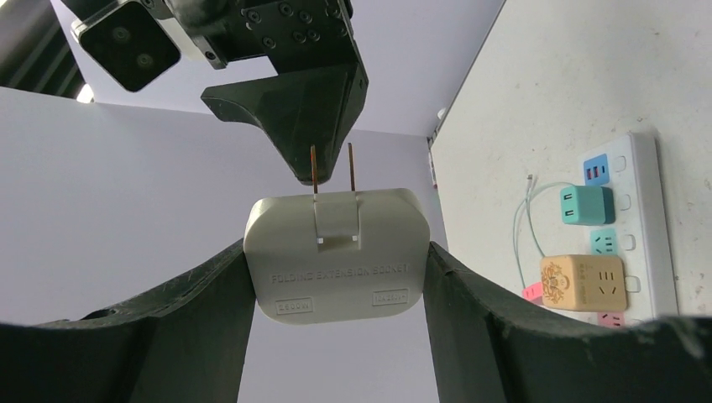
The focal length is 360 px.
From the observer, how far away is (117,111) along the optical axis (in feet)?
3.13

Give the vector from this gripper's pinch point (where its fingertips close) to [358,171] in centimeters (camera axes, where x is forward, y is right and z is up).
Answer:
(84.9, 1.6, 11.1)

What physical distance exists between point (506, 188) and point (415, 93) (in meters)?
0.44

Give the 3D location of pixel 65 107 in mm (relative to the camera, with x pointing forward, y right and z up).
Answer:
(930, -747, 256)

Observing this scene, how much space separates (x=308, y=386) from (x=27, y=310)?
56.8 cm

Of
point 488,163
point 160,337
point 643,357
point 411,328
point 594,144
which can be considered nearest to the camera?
point 643,357

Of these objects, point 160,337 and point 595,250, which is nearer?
point 160,337

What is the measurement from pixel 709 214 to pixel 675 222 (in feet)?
0.10

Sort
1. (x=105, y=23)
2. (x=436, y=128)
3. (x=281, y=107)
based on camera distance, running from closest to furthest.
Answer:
1. (x=281, y=107)
2. (x=105, y=23)
3. (x=436, y=128)

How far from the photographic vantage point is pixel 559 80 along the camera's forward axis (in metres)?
0.53

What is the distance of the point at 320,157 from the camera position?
0.15m

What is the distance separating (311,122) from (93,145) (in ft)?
3.18

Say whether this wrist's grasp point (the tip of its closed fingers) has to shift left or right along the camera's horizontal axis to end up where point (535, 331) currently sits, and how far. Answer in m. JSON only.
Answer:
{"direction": "right", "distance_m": 0.034}

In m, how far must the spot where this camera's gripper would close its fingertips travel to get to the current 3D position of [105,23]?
0.18

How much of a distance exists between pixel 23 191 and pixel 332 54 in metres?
0.96

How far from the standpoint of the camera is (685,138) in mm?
347

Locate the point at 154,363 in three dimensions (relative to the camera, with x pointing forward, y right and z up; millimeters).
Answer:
(69, -38, -30)

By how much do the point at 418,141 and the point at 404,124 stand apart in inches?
2.78

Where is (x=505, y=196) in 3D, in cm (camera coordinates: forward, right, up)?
(64.8, 27.0, 1.8)

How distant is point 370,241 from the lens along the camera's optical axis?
0.12 meters

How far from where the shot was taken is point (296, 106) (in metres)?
0.17

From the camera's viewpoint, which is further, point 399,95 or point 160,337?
point 399,95

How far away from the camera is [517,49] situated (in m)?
0.64

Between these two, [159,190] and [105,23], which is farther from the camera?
[159,190]

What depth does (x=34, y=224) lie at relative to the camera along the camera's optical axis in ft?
2.55

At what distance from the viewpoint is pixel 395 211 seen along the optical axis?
0.12 metres

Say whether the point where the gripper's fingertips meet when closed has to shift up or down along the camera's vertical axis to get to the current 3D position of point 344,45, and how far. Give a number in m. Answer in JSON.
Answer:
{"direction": "up", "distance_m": 0.097}
